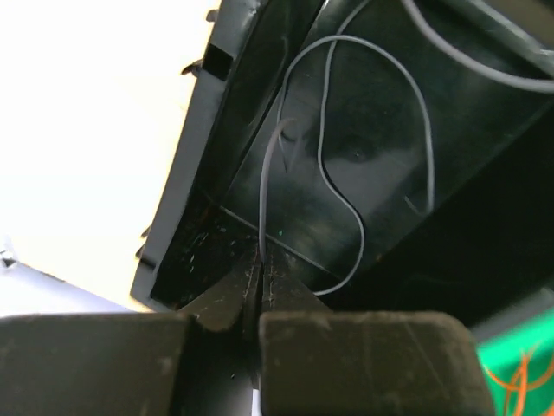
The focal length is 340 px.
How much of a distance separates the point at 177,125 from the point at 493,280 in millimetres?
167

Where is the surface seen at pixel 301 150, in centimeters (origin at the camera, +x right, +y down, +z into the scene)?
(1.1, -3.2, 17.4)

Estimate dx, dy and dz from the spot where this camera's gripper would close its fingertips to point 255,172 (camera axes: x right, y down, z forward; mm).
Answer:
(-7, -38, 38)

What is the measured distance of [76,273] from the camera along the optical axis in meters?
0.32

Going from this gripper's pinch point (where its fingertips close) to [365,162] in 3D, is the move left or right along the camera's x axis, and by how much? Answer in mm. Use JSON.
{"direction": "right", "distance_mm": 49}

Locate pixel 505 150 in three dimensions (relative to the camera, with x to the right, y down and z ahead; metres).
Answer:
(0.099, -0.027, 0.147)

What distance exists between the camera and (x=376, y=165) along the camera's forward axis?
0.556 feet

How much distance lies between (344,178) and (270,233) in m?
0.06

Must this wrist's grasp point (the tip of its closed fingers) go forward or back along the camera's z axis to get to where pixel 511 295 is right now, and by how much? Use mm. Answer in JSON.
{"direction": "back", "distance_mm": 41}

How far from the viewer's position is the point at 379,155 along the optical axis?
0.544 feet

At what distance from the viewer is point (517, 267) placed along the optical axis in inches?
4.44

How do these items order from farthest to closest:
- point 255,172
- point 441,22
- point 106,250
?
1. point 106,250
2. point 255,172
3. point 441,22

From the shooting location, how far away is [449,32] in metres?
0.13

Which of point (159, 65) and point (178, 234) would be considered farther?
point (159, 65)

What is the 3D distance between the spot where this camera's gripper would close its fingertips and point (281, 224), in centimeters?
5.8

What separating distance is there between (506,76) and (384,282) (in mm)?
111

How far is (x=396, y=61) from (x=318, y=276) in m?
0.13

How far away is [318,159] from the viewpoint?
6.89 inches

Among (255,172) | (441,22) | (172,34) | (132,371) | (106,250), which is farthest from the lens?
(106,250)

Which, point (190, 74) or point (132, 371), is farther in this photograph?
point (190, 74)

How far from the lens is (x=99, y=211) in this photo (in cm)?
25.2

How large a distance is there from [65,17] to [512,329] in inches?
9.25

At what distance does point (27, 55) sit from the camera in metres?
0.19

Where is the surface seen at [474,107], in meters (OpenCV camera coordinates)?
(0.083, -0.045, 0.142)

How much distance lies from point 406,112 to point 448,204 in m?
0.05

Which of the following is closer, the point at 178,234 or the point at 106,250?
the point at 178,234

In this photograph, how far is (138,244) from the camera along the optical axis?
26.4cm
